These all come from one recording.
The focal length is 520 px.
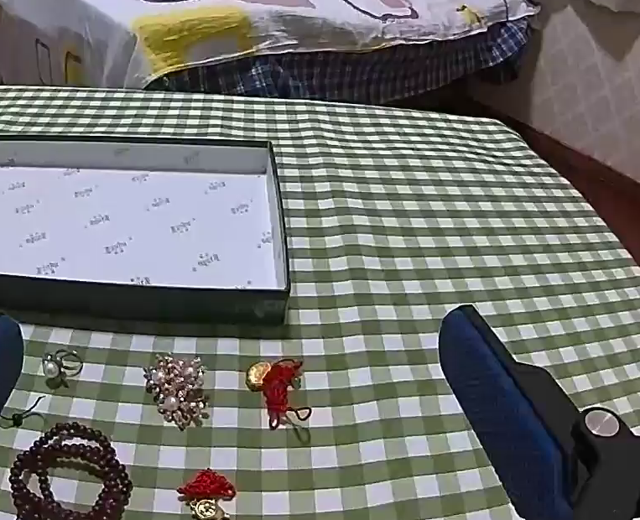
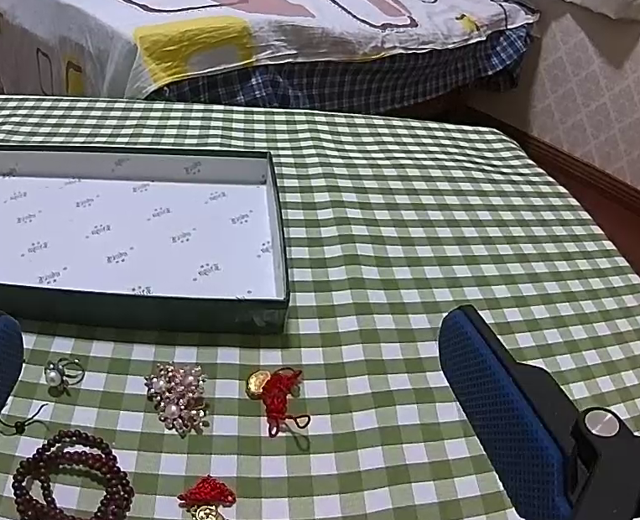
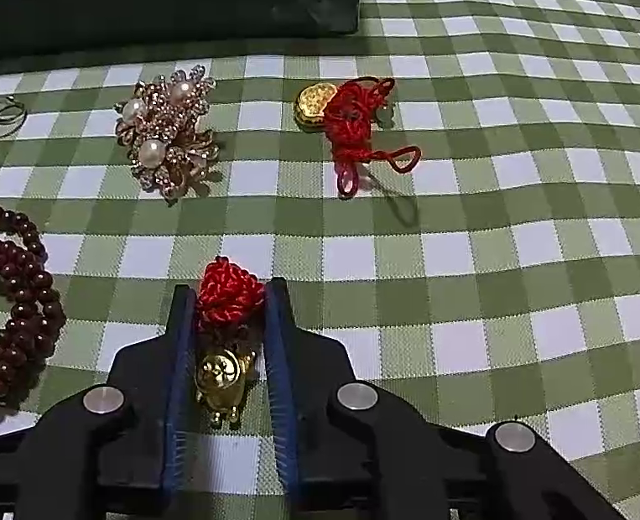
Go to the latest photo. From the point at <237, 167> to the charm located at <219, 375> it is 7.2 centimetres.
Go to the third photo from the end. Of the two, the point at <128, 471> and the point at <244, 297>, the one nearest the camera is the point at <128, 471>.
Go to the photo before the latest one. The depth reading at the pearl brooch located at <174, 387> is 30.5 centimetres.
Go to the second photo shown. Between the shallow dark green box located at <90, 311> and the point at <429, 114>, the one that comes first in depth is the shallow dark green box located at <90, 311>.
